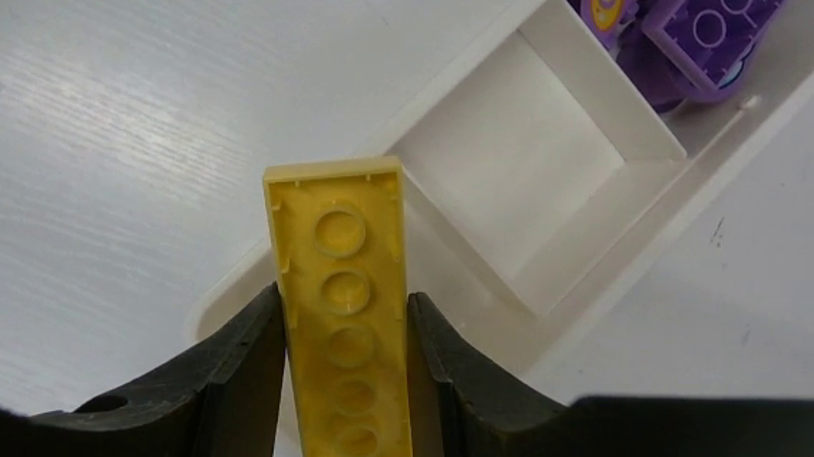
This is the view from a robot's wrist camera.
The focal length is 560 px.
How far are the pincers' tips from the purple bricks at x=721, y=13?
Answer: 16.8 cm
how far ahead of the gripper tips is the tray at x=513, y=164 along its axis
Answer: 9.7 cm
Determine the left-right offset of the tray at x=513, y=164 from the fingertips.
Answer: right: 6.8 cm
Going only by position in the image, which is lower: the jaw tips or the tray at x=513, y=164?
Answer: the jaw tips
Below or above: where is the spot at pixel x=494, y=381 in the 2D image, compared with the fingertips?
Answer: below
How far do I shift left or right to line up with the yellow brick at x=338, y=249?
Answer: left: 0.1 cm
